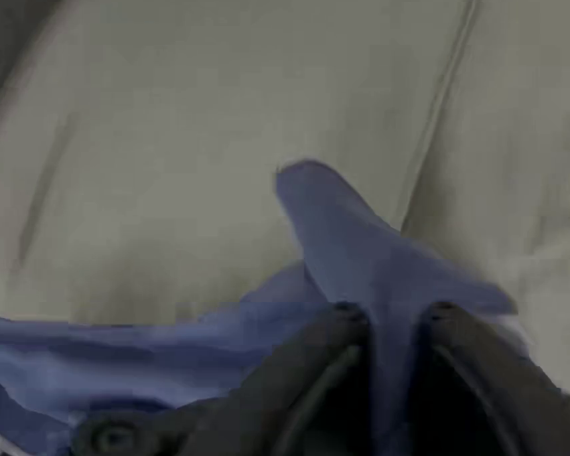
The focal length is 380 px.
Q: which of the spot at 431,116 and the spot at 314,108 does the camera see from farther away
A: The spot at 314,108.
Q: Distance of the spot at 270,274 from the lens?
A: 291mm.
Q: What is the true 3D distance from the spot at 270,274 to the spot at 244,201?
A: 67mm.
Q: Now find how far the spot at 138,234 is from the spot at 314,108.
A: 211mm.
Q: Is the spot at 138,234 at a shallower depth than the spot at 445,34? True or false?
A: False.
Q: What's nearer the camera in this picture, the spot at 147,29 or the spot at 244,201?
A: The spot at 244,201.
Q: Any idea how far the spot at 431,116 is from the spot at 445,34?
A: 86mm.
